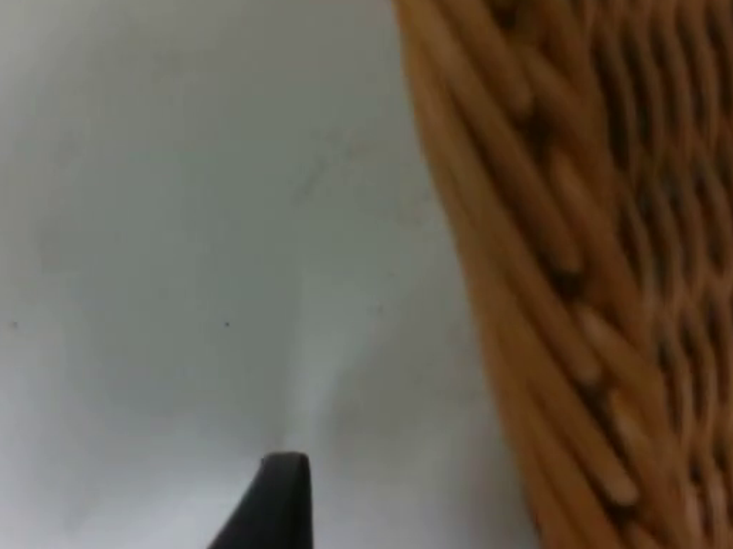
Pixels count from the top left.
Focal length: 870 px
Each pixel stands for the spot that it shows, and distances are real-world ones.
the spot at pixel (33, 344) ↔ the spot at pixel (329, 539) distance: 6.0 centimetres.
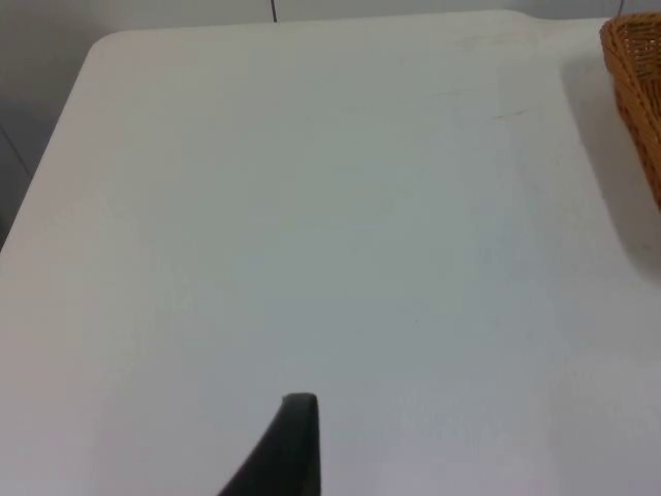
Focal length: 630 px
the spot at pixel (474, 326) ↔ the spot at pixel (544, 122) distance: 25.3 centimetres.
